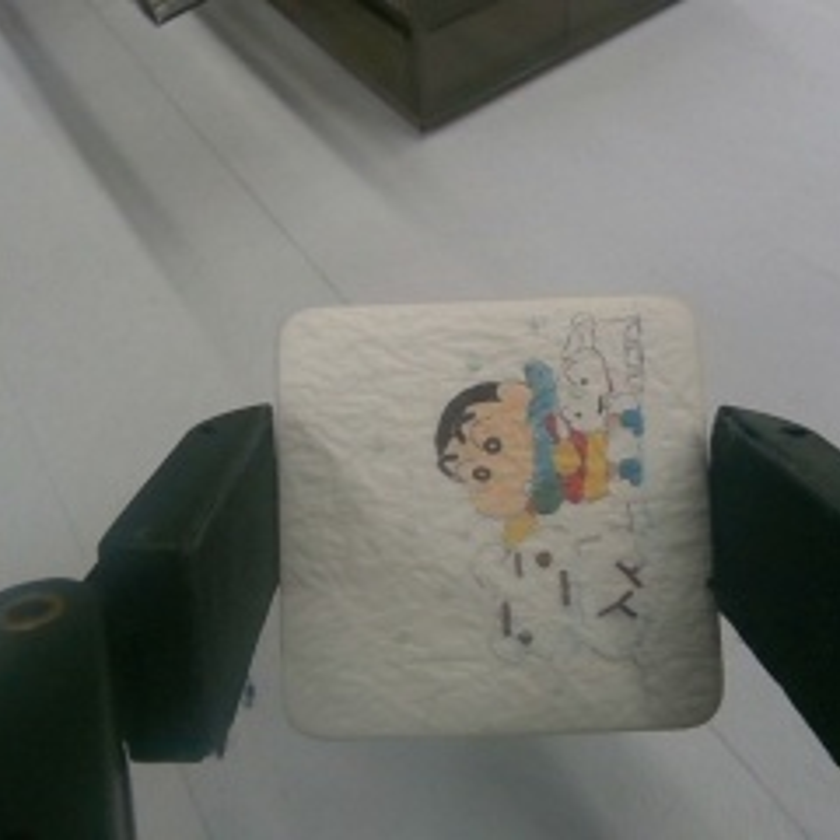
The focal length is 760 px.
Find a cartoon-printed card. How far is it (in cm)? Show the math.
Pixel: (502, 607)
Endpoints: (487, 306), (504, 733)
Size in the image = sqrt((504 - 487)^2 + (733 - 306)^2) = 427 px
True size ≈ 5.1 cm
Depth = focal length * true size / size in the image = 760 * 5.1 / 427 = 9.1 cm
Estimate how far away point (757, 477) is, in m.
0.08
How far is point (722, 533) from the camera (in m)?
0.09
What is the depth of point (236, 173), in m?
0.25
